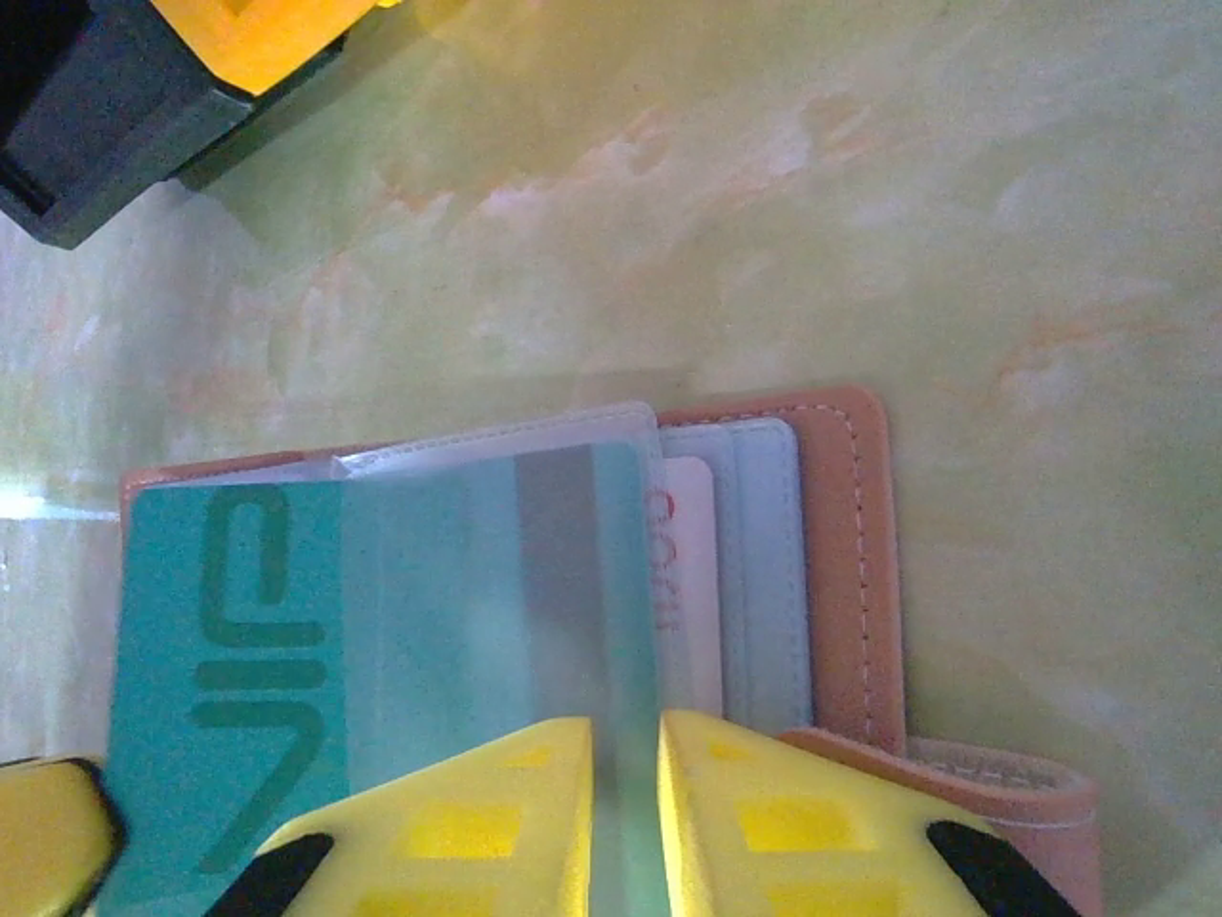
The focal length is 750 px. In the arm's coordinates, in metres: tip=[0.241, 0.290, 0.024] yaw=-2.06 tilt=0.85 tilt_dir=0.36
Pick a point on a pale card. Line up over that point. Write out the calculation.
Pale card: at (690, 574)
Where the gripper would land: (641, 747)
Error right in the image ~ 0.006 m
Error up in the image ~ 0.023 m
Image right, in the arm's axes = (cos(yaw), sin(yaw)) = (cos(-2.06), sin(-2.06)) = (-0.470, -0.883)
Image up, in the arm's axes = (-sin(yaw), cos(yaw)) = (0.883, -0.470)
Move = error right * image right + error up * image up = 0.006 * (-0.470, -0.883) + 0.023 * (0.883, -0.470) = (0.017, -0.016) m
Goal = tip + move = (0.241, 0.290) + (0.017, -0.016) = (0.258, 0.274) m
Length of the move = sqrt(0.017**2 + (-0.016)**2) = 0.023 m
Lined up to begin with (within 0.02 m)? 0.023 >= 0.02, so no
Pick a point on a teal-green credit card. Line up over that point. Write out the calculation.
Teal-green credit card: at (230, 650)
Where the gripper would land: (641, 747)
Error right in the image ~ -0.060 m
Error up in the image ~ 0.010 m
Image right, in the arm's axes = (cos(yaw), sin(yaw)) = (cos(-2.06), sin(-2.06)) = (-0.470, -0.883)
Image up, in the arm's axes = (-sin(yaw), cos(yaw)) = (0.883, -0.470)
Move = error right * image right + error up * image up = -0.060 * (-0.470, -0.883) + 0.010 * (0.883, -0.470) = (0.037, 0.048) m
Goal = tip + move = (0.241, 0.290) + (0.037, 0.048) = (0.278, 0.338) m
Length of the move = sqrt(0.037**2 + 0.048**2) = 0.061 m
Lined up to begin with (within 0.02 m)? 0.061 >= 0.02, so no
